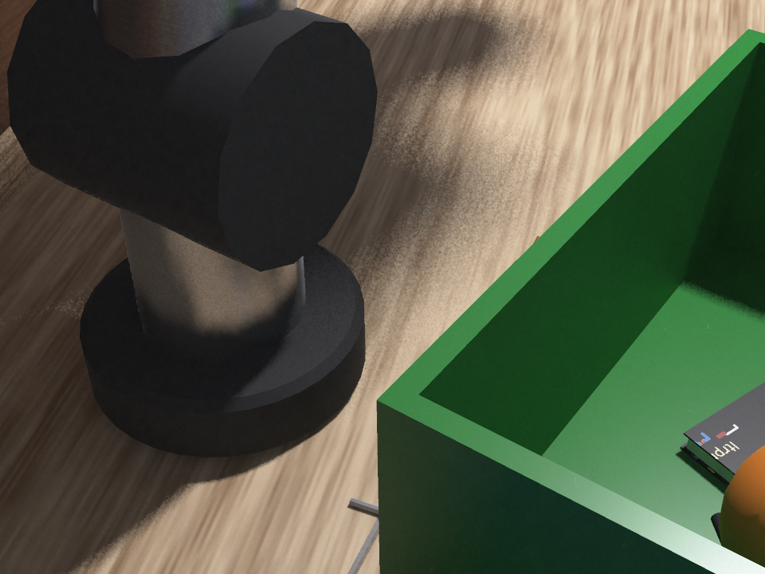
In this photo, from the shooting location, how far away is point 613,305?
0.498 m

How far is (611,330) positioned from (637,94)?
26.9 centimetres

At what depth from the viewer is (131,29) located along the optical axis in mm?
406

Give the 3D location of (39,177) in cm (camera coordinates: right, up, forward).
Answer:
(-19.9, 6.4, 66.6)

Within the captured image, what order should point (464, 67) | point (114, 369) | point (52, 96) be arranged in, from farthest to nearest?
point (464, 67) > point (114, 369) > point (52, 96)

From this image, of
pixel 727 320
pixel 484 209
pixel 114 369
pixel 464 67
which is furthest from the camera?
pixel 464 67

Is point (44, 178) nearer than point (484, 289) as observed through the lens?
No

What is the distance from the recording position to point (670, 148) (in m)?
0.481

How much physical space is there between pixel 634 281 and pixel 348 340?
130mm

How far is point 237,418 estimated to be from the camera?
48.1 centimetres

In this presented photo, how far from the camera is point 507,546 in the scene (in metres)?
0.359

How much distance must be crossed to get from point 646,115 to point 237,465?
0.363 m

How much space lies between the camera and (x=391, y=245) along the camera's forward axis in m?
0.614

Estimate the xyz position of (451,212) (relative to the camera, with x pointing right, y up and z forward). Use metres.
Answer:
(0.038, 0.041, 0.636)

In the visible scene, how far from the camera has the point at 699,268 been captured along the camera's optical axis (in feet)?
1.941

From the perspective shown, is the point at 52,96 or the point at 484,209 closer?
the point at 52,96

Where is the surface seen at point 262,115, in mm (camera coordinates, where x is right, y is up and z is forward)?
(-42, 60, 405)

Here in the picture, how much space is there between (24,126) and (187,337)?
0.360 feet

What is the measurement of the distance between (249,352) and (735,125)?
0.259m

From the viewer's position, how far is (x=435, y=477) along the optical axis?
1.188ft

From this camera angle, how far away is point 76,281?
593mm

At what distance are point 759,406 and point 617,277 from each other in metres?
0.087
